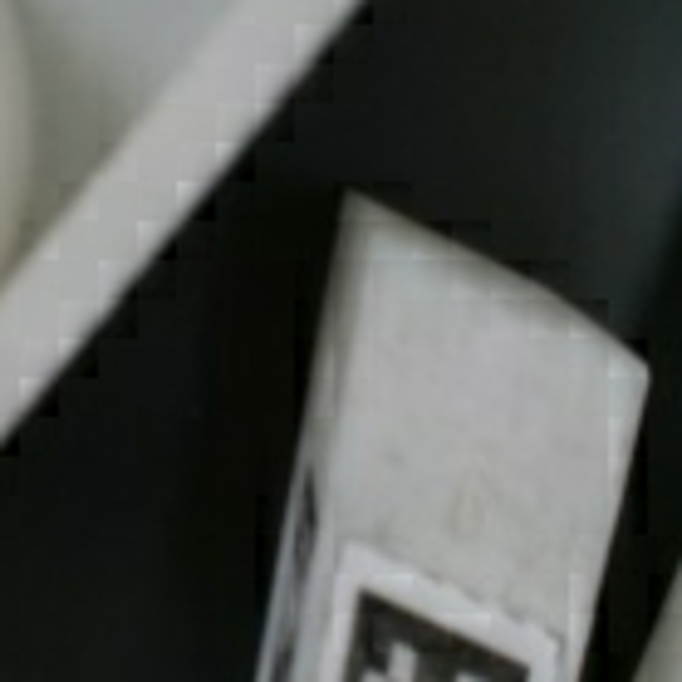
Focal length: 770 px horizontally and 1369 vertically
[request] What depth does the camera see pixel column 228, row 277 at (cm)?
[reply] 11 cm
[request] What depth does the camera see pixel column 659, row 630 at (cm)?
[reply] 12 cm
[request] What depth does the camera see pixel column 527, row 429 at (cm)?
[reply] 8 cm
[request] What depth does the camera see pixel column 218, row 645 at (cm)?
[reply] 11 cm
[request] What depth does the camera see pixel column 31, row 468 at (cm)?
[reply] 11 cm
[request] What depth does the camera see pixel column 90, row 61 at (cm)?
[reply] 10 cm
